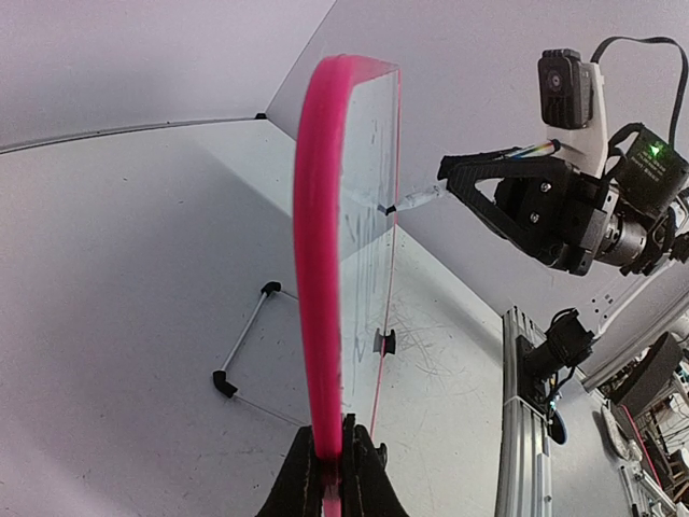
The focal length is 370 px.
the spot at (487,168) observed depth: 21cm
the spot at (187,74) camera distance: 54cm
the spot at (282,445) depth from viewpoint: 28cm
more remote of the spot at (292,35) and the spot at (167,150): The spot at (292,35)
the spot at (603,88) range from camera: 54cm
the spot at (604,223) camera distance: 19cm
